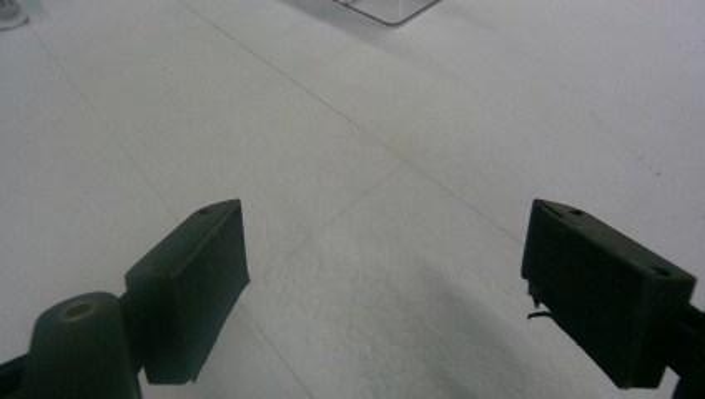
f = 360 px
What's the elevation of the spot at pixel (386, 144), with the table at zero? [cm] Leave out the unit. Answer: 0.0
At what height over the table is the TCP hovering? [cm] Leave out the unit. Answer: 3.3
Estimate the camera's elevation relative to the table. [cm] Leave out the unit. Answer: 13.0
